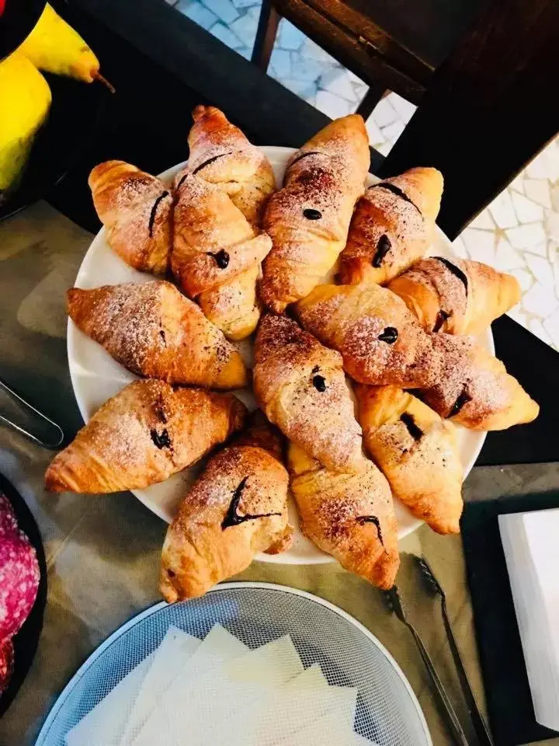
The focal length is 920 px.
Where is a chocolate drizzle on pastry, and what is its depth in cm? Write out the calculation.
Location: (234, 509)
Edges: (224, 530), (248, 477)
Apparent span = sqrt((248 - 224)**2 + (530 - 477)**2) = 58 px
Physical span ~ 3.7 cm
Depth = focal length * physical span / apparent span = 920 * 3.7 / 58 = 58.7 cm
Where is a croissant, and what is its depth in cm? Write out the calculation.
Location: (144, 438)
Edges: (45, 477), (237, 399)
Apparent span = sqrt((237 - 45)**2 + (477 - 399)**2) = 207 px
Physical span ~ 13.5 cm
Depth = focal length * physical span / apparent span = 920 * 13.5 / 207 = 60.0 cm
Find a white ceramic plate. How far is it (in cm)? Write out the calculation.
Location: (114, 379)
Edges: (71, 320), (418, 522)
Apparent span = sqrt((418 - 71)**2 + (522 - 320)**2) = 402 px
Physical span ~ 27.6 cm
Depth = focal length * physical span / apparent span = 920 * 27.6 / 402 = 63.2 cm
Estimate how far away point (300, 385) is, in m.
0.606
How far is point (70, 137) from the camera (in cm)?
66.5
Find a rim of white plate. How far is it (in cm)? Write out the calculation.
Location: (151, 503)
Edges: (88, 251), (421, 524)
Apparent span = sqrt((421 - 88)**2 + (524 - 251)**2) = 431 px
Physical span ~ 29.5 cm
Depth = focal length * physical span / apparent span = 920 * 29.5 / 431 = 63.0 cm
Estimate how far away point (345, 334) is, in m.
0.633
